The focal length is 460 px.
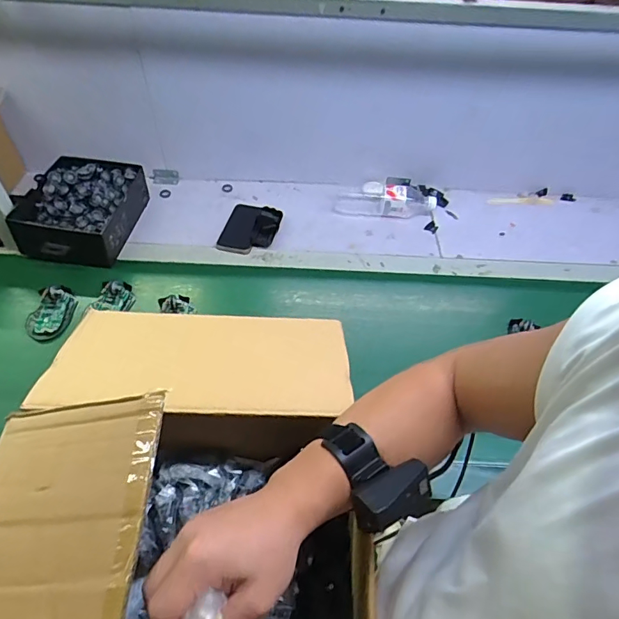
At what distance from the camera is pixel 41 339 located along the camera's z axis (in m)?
0.808

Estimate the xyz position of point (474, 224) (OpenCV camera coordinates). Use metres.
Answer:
(0.364, -0.187, 1.020)

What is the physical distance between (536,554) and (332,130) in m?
0.935

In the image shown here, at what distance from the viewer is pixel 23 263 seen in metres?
0.910

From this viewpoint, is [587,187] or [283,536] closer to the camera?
[283,536]

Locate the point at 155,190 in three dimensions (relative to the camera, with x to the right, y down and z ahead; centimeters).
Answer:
(-36.4, -28.2, 109.0)

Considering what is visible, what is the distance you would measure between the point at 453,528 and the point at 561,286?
66.4 centimetres

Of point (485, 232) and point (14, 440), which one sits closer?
point (14, 440)

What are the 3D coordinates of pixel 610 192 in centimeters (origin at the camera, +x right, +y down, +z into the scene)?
(70.6, -27.5, 108.2)

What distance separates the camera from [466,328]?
33.87 inches

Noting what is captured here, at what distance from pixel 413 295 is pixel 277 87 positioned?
1.699 ft

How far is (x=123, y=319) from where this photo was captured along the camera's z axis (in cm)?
58.9

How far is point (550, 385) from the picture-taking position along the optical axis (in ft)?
1.021

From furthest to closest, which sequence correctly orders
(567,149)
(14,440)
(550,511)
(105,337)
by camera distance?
(567,149)
(105,337)
(14,440)
(550,511)

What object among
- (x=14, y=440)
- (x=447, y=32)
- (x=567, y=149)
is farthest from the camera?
(x=567, y=149)

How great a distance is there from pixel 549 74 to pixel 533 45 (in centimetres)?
6.9

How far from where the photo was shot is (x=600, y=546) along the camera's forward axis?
0.227 metres

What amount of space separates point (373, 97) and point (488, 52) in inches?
8.84

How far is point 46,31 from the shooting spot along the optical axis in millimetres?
883

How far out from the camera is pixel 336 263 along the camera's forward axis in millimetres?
954

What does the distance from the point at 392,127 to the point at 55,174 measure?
2.375 ft

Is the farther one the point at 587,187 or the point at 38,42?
the point at 587,187

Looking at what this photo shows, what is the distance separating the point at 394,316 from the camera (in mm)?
863
